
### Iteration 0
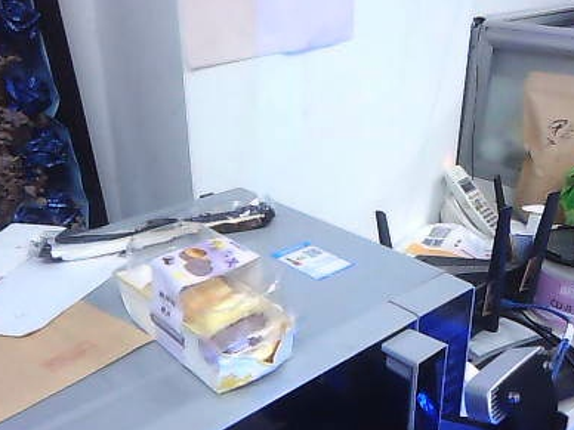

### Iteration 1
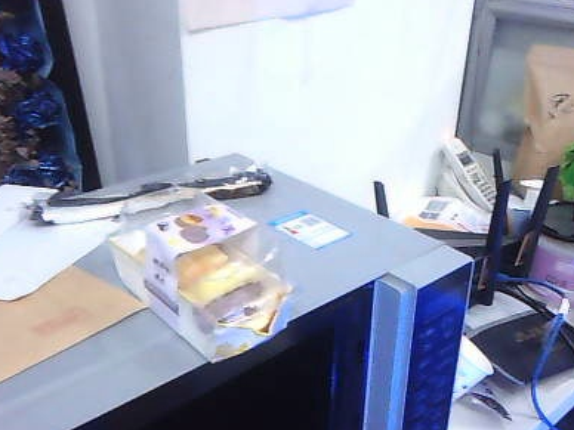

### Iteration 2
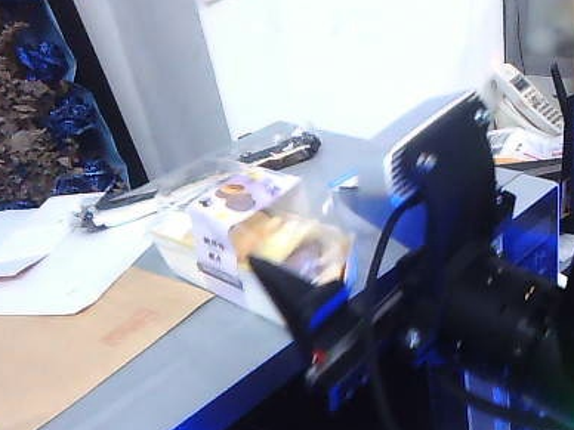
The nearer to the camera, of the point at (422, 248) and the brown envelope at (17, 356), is the point at (422, 248).
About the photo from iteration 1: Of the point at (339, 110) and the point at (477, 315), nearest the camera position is the point at (477, 315).
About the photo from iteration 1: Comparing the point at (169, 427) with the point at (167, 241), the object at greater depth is the point at (169, 427).
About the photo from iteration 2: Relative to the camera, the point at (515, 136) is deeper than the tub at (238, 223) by 73 centimetres.
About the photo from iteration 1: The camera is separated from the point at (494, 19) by 131 centimetres.
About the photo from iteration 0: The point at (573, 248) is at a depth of 100 centimetres.
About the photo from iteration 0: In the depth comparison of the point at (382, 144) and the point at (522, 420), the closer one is the point at (522, 420).
